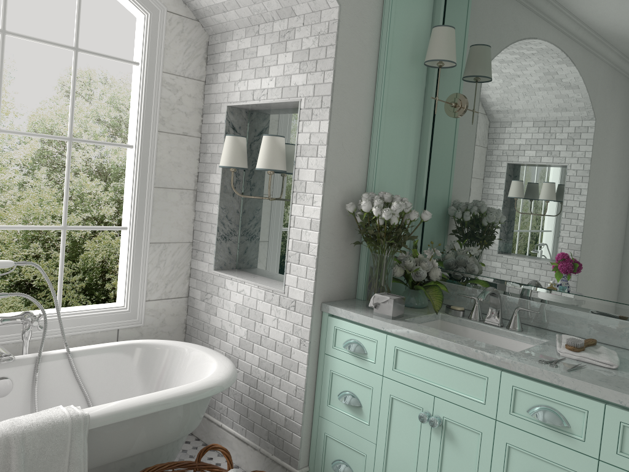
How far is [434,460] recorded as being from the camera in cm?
250

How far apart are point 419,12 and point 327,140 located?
1068 millimetres

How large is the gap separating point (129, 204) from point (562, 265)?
2566 mm

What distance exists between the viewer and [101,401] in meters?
3.08

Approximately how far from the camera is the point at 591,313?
270cm

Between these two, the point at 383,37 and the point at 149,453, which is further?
the point at 383,37

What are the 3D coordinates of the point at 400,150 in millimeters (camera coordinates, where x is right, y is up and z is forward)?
(518, 380, 3293)

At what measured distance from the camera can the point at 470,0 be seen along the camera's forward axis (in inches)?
127

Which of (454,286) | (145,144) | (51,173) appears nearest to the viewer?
(454,286)

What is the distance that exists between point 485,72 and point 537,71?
0.30 metres

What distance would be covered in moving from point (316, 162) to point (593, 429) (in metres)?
1.76

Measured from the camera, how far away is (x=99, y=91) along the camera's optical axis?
27.3 feet

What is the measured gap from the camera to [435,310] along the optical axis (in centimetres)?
293

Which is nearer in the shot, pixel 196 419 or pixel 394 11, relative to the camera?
pixel 196 419

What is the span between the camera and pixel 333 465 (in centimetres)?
290

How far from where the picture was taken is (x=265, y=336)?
324 cm

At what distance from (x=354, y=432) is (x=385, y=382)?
355 millimetres

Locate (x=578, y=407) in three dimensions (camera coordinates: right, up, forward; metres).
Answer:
(1.01, -0.74, 2.07)

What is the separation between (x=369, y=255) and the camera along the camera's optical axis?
10.4 feet

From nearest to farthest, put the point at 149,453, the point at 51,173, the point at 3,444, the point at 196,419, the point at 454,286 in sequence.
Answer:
the point at 3,444 → the point at 149,453 → the point at 196,419 → the point at 454,286 → the point at 51,173

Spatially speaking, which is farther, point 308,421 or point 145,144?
point 145,144

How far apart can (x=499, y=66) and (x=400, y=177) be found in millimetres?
844

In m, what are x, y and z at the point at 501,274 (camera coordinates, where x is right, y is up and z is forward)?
(1.05, -0.34, 3.04)
